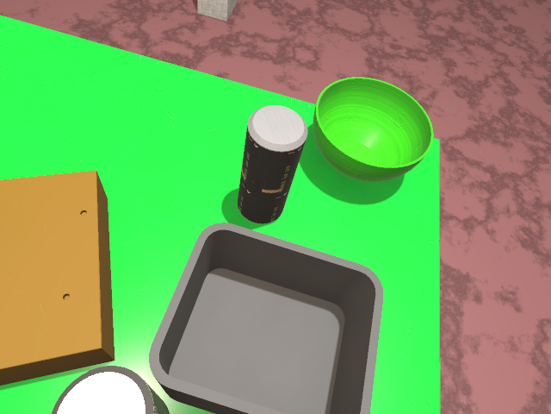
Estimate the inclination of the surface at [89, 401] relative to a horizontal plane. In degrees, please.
approx. 0 degrees
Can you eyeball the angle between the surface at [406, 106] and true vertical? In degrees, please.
approx. 6 degrees
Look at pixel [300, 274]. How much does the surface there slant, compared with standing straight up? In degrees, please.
approx. 0 degrees
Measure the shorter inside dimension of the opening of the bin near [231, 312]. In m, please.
approx. 0.118 meters
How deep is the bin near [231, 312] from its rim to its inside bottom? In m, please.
approx. 0.083 meters
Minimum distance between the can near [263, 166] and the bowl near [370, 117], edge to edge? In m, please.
approx. 0.052 meters
